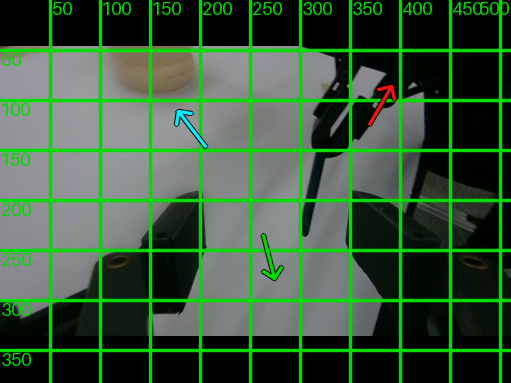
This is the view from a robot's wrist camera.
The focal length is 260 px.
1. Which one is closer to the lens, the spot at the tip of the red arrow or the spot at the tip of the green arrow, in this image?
Looking at the spot at the tip of the red arrow and the spot at the tip of the green arrow, the camera sits closer to the spot at the tip of the red arrow.
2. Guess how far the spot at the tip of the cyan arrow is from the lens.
Along the camera's viewing axis, the spot at the tip of the cyan arrow is 0.307 meters out.
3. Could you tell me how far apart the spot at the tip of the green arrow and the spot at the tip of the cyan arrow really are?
The estimated distance from the spot at the tip of the cyan arrow to the spot at the tip of the green arrow is 0.223 meters.
